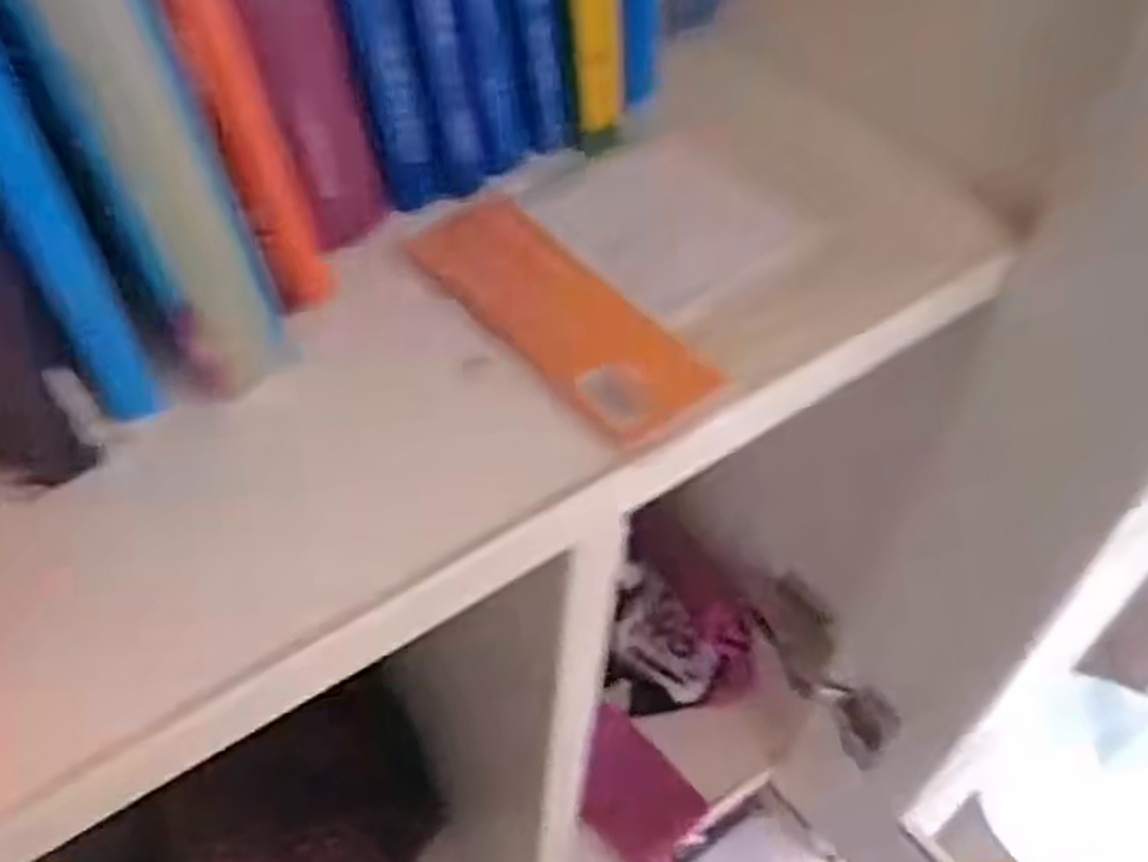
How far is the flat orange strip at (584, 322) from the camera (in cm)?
31.6
